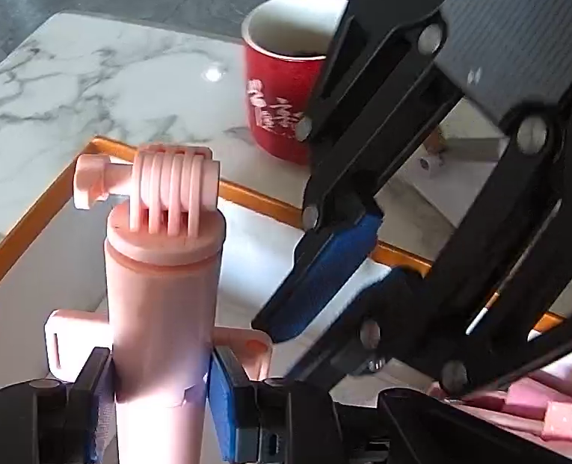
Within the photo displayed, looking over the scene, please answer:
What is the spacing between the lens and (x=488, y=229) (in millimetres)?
110

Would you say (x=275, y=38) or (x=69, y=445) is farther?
(x=275, y=38)

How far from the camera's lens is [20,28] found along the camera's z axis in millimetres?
1241

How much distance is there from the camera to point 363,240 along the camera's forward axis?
159mm

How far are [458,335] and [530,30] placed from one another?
0.066 meters

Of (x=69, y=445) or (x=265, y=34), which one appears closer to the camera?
(x=69, y=445)

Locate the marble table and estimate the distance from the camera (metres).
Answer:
[14,145], 0.419 metres

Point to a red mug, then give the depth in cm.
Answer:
(287, 78), 34.4 cm

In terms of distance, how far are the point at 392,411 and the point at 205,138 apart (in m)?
0.343

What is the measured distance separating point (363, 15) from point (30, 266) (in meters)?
0.198

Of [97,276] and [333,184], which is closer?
[333,184]

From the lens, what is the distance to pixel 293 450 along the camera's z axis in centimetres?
8.1

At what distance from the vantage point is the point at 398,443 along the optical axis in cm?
8.6

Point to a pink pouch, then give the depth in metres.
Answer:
(560, 429), 0.194 metres

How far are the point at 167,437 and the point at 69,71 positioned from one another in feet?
1.395

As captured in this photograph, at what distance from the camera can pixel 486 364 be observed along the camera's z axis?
11.2 cm

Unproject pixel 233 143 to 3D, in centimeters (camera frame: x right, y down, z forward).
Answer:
(-3.8, -6.5, 40.7)

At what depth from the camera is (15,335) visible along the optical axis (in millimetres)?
258

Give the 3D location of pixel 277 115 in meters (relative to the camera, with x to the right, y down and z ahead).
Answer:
(-0.005, -0.076, 0.364)

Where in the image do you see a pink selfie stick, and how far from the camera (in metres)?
(164, 279), 0.114 metres

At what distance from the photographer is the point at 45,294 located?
272 millimetres
